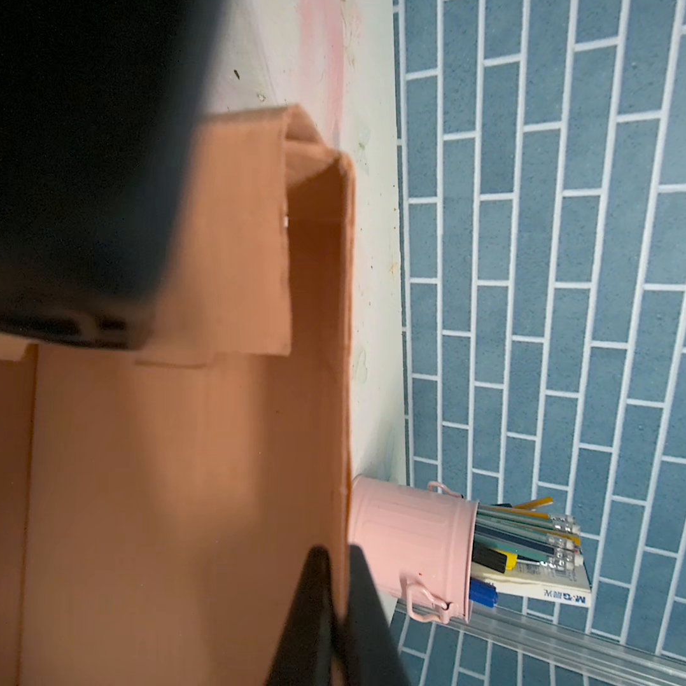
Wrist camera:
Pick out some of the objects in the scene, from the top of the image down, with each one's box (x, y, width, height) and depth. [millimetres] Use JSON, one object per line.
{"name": "pink bucket", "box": [349, 477, 128, 146], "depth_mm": 369}
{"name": "blue marker", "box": [469, 578, 29, 30], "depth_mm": 349}

